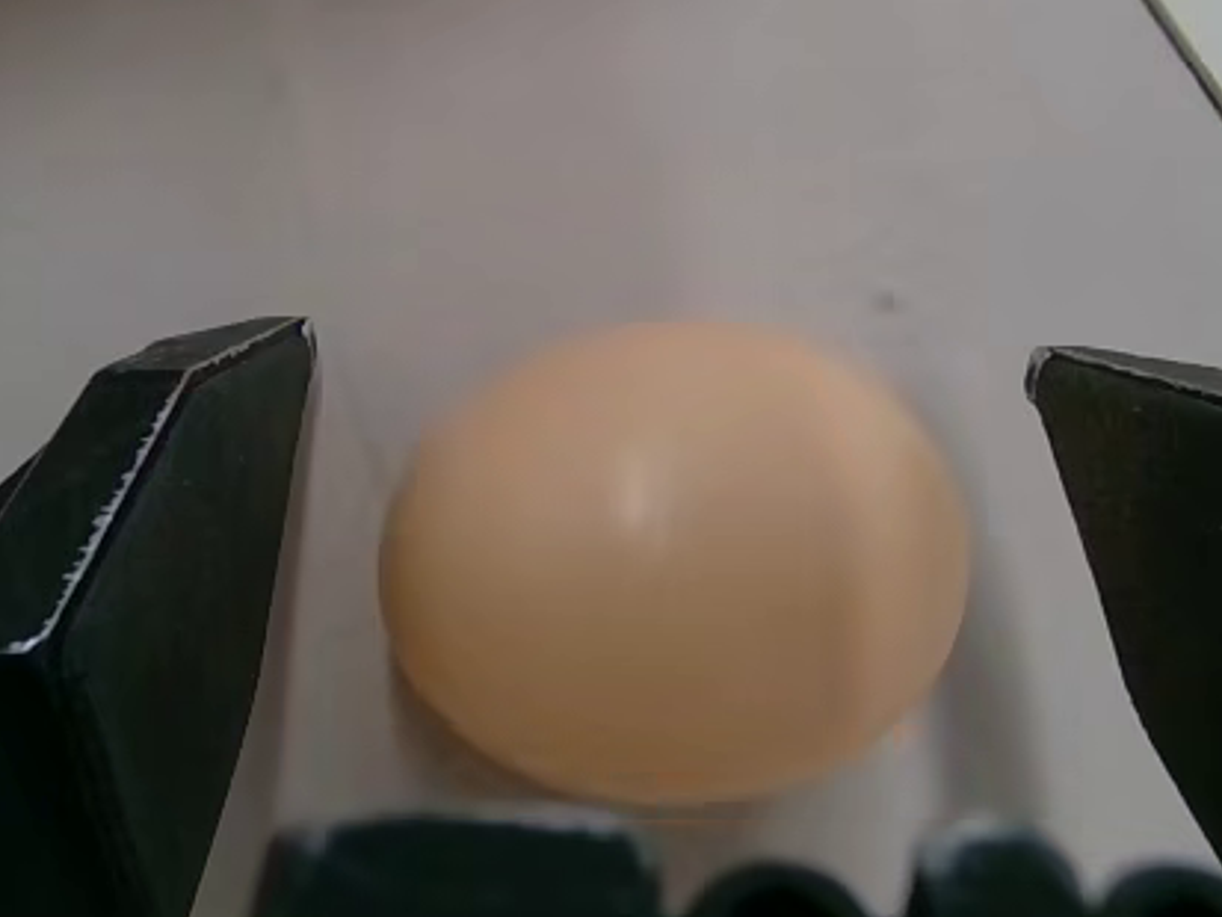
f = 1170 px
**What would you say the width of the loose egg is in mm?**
48 millimetres

